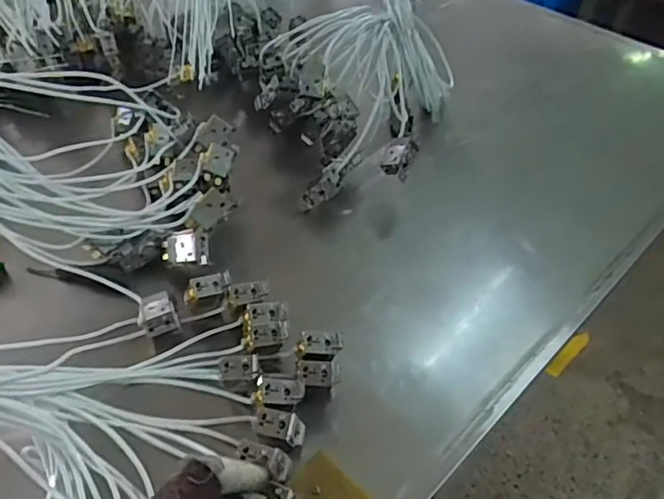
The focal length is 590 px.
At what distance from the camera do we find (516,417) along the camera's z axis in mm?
1452

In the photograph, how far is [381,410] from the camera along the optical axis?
712mm

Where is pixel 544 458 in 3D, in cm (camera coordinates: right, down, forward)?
(49.5, 48.7, 137.0)

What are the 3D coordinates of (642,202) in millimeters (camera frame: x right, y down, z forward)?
(542, -82, 1022)

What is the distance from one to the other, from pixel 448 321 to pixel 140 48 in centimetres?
69.3

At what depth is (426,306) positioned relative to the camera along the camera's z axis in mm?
701

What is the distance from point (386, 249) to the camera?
754 mm

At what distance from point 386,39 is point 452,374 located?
0.455 m

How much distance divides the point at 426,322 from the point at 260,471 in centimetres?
33.8

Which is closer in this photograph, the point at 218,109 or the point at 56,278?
the point at 56,278

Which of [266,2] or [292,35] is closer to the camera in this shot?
[292,35]

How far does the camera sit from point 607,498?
4.248 ft

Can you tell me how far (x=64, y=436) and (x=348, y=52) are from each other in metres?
0.577

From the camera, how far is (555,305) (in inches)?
25.70

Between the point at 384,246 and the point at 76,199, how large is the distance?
37.7cm

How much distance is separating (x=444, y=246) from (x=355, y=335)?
0.512ft

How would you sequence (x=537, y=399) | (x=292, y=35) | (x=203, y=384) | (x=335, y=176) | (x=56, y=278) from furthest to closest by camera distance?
(x=537, y=399) > (x=292, y=35) > (x=335, y=176) > (x=56, y=278) > (x=203, y=384)

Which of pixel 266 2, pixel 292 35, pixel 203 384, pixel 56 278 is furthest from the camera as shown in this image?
pixel 266 2

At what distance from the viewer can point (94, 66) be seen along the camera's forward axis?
0.980m

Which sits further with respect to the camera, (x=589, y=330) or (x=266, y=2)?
(x=589, y=330)

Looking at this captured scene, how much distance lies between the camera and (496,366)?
640mm

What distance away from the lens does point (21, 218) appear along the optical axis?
65.4cm

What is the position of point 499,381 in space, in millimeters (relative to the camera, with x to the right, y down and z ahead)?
(180, 142, 633)
